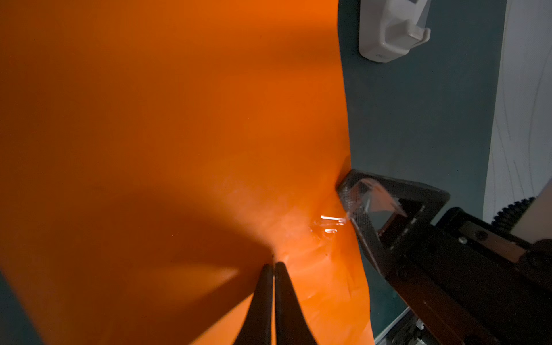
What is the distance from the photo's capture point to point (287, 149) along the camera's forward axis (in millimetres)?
91

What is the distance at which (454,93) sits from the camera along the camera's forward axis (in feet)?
0.958

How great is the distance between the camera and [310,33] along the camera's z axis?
0.082m

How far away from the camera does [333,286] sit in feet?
0.406

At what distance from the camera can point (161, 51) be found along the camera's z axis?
0.196ft

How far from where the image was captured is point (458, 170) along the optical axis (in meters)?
0.340

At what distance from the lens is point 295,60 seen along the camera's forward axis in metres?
0.081

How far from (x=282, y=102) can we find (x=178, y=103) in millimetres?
41

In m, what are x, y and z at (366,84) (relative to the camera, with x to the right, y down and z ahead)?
(0.096, -0.082, 0.199)

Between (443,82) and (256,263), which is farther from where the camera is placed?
(443,82)

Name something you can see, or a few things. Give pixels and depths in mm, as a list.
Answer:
- white tape dispenser [391,29]: 170 mm

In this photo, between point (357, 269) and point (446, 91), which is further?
point (446, 91)

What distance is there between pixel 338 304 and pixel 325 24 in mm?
152

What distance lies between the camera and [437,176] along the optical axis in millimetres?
306

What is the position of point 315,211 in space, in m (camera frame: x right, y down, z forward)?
(0.024, 0.023, 0.110)

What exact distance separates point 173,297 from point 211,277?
0.017 m

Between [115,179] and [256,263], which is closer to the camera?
[115,179]
